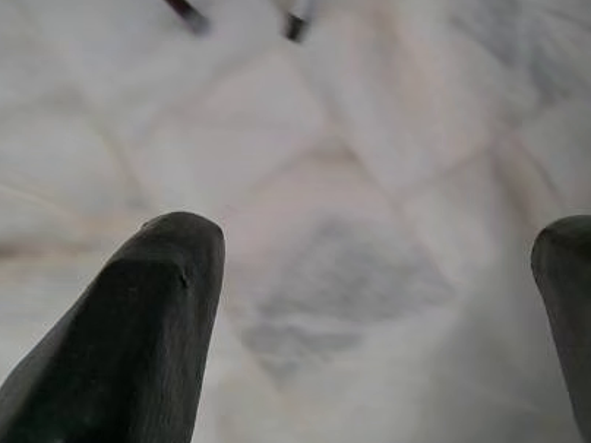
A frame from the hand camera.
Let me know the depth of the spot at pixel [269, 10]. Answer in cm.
81.4 cm.
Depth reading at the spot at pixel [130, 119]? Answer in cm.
77.7 cm.
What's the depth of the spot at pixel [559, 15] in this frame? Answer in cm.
83.7 cm.
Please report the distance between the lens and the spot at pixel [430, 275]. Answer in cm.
72.5 cm.
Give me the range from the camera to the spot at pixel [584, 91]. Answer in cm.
81.3 cm.
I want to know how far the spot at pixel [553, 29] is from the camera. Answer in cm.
83.1 cm.
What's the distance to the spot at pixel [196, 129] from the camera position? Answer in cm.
76.7 cm.
